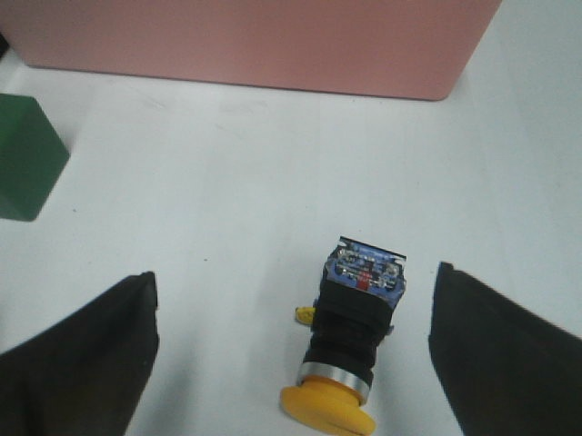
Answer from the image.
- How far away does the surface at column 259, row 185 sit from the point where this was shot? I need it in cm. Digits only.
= 26.3
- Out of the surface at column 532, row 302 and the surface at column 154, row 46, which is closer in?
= surface at column 532, row 302
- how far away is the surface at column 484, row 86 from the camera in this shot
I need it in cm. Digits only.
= 30.9
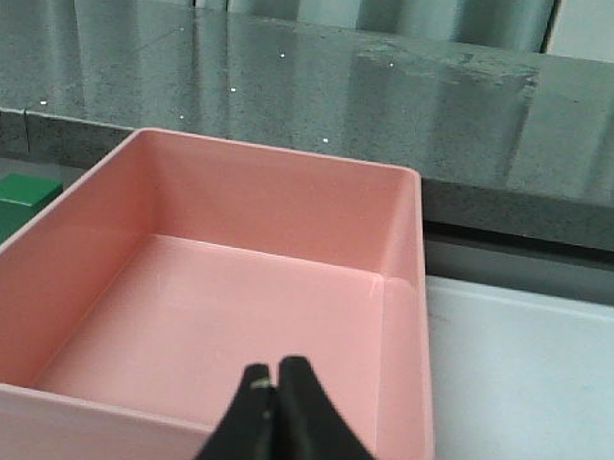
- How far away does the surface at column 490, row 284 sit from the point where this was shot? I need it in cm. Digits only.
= 58.7
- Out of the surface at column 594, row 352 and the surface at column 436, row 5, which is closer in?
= surface at column 594, row 352
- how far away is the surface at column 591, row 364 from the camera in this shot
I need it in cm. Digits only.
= 50.0
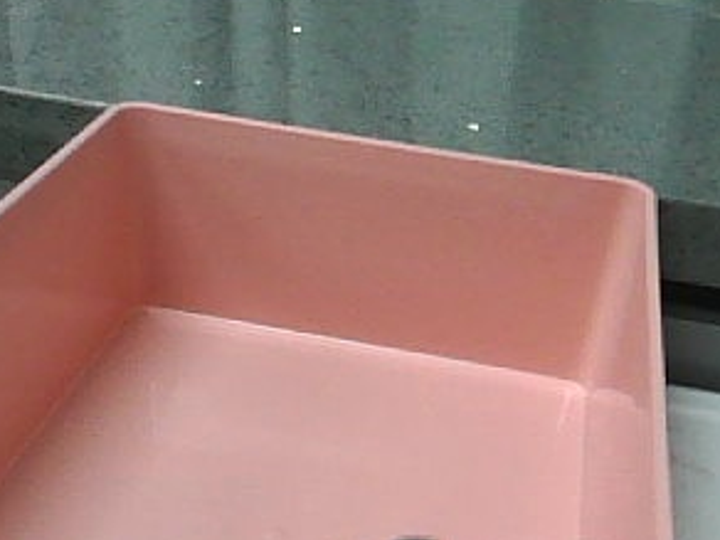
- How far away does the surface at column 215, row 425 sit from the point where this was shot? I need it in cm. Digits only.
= 49.8
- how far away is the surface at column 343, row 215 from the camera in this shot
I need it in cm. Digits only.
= 54.0
